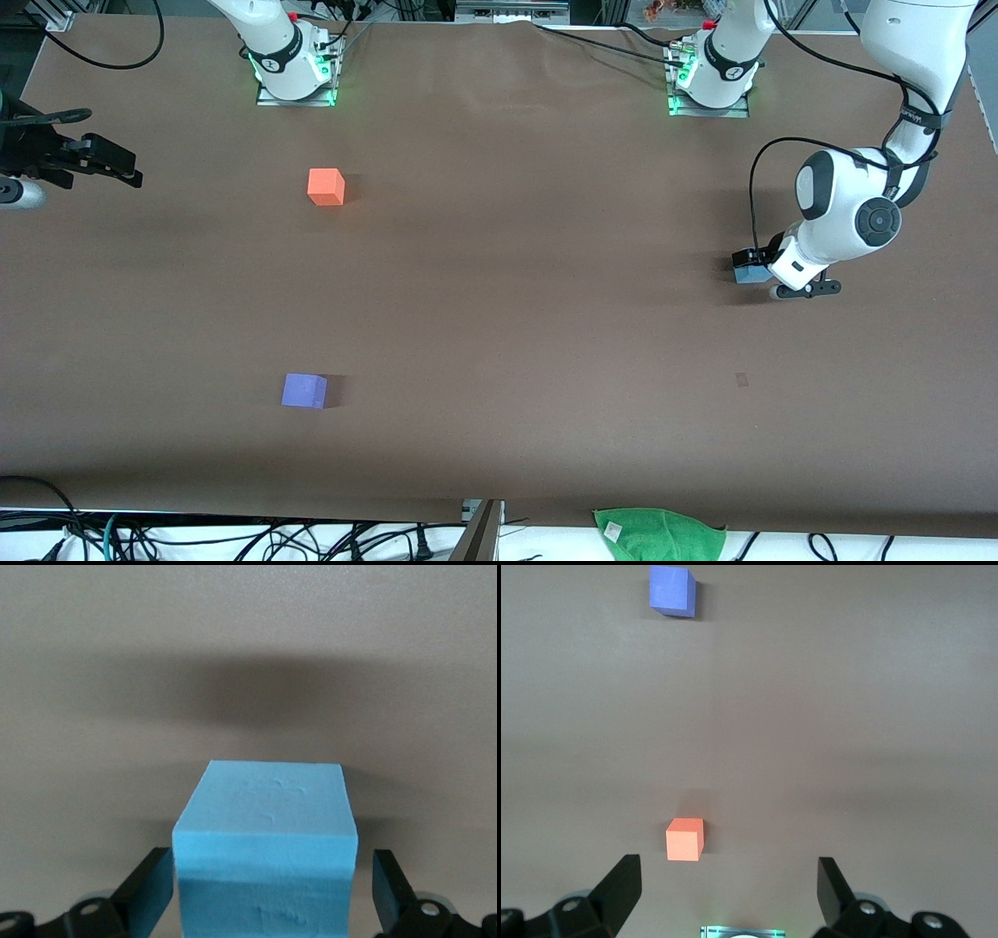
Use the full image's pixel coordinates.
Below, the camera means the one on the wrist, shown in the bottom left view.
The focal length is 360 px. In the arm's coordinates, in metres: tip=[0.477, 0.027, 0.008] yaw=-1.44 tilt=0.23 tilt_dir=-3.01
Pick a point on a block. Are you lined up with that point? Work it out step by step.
Block: at (265, 858)
Going straight down, the gripper lands at: (274, 858)
Gap right in the image ≈ 0.000 m
Gap up in the image ≈ 0.033 m
Image right, in the arm's axes = (cos(yaw), sin(yaw)) = (cos(-1.44), sin(-1.44)) = (0.130, -0.991)
Image up, in the arm's axes = (-sin(yaw), cos(yaw)) = (0.991, 0.130)
Move = gap right × image right + gap up × image up = 0.000 × (0.130, -0.991) + 0.033 × (0.991, 0.130) = (0.033, 0.004) m
New position = tip + move = (0.477, 0.027) + (0.033, 0.004) = (0.510, 0.031) m
Length of the move = √(0.033² + 0.004²) = 0.033 m
Lined up (within 0.02 m)? 0.033 ≥ 0.02, so no
